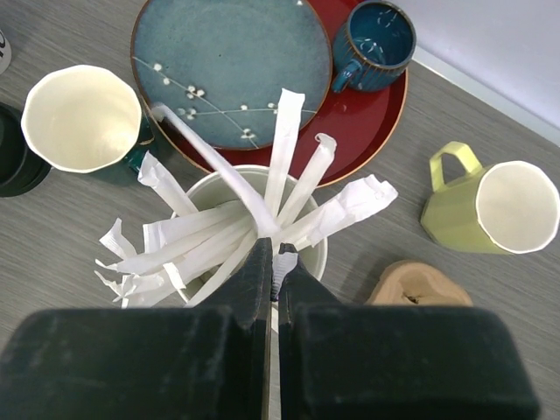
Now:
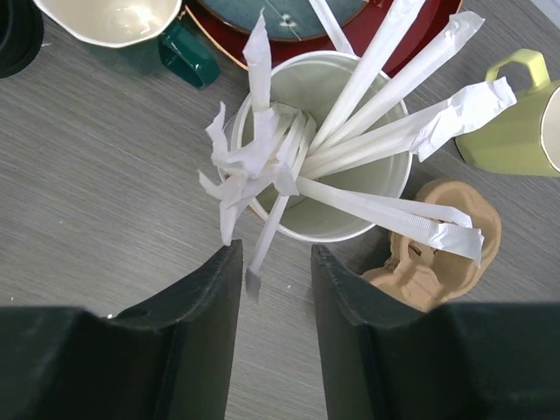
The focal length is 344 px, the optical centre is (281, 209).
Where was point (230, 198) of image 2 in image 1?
[125, 292]
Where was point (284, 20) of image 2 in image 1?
[245, 133]
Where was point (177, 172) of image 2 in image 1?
hidden
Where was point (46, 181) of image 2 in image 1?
[42, 278]
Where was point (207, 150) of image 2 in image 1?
hidden
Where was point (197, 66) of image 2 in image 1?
hidden
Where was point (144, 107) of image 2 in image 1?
[129, 210]
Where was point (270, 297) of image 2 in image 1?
hidden
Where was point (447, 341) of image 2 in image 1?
on the gripper
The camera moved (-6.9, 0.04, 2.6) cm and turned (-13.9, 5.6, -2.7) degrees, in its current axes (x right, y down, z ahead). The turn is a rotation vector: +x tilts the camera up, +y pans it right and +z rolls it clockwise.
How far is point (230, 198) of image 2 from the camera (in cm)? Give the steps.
Match in image 1: (125, 292)
Lens distortion: small
Corrected for the turn = (125, 292) rotated by (13.9, -5.6, 2.7) degrees = (85, 201)
Disparity in x = 85 − 230 = -145 px
Pixels from centre = 85 − 281 = -196 px
Depth = (focal length × move right − pixels from centre × move ahead) ÷ disparity = (344 × (-6.9) − (-196) × 2.6) ÷ (-145) = (-2373.6 − (-509.6)) ÷ (-145) = -1864 ÷ (-145) = 12.9 cm
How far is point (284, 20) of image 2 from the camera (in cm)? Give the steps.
Match in image 1: (245, 133)
Lens distortion: small
Corrected for the turn = (245, 133) rotated by (13.9, -5.6, 2.7) degrees = (212, 34)
Disparity in x = 212 − 284 = -72 px
Pixels from centre = 212 − 281 = -69 px
Depth = (focal length × move right − pixels from centre × move ahead) ÷ disparity = (344 × (-6.9) − (-69) × 2.6) ÷ (-72) = (-2373.6 − (-179.4)) ÷ (-72) = -2194.2 ÷ (-72) = 30.5 cm
